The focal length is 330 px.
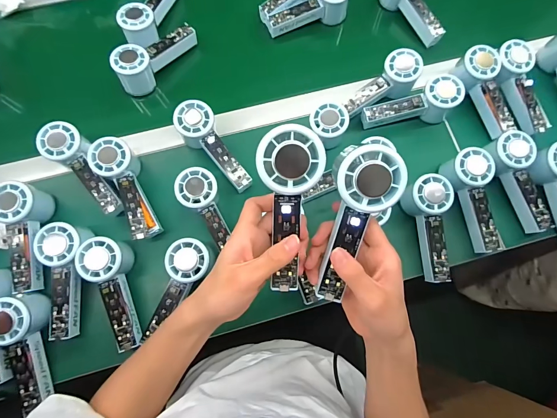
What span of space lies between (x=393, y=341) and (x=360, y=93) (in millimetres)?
387

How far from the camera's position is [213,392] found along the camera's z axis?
33.5cm

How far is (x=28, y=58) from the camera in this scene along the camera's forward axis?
66.7 centimetres

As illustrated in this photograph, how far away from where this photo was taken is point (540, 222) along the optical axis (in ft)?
1.582

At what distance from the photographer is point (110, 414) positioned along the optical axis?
33.0cm

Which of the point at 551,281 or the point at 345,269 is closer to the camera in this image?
the point at 345,269

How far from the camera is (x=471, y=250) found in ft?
1.639

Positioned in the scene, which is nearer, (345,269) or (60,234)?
(345,269)

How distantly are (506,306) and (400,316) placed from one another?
0.946 meters

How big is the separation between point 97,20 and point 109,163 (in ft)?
1.456

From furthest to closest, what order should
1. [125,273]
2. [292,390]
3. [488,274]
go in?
[488,274] → [125,273] → [292,390]

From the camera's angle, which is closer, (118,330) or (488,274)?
(118,330)

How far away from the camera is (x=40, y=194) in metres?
0.487

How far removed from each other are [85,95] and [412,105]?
2.361ft

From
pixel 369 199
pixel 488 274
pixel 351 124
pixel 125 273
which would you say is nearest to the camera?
pixel 369 199

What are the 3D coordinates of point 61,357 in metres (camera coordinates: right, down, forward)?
(-0.299, 0.205, 0.454)

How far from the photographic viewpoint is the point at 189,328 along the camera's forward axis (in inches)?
11.87

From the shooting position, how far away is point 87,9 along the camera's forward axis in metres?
0.682

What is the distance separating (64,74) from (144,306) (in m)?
0.580

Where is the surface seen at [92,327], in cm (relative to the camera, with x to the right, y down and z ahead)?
(-25.2, 16.0, 44.7)

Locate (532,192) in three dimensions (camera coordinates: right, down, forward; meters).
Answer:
(0.375, -0.025, 0.486)

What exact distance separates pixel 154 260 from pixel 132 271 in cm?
3.4

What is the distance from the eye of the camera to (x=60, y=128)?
1.546 feet
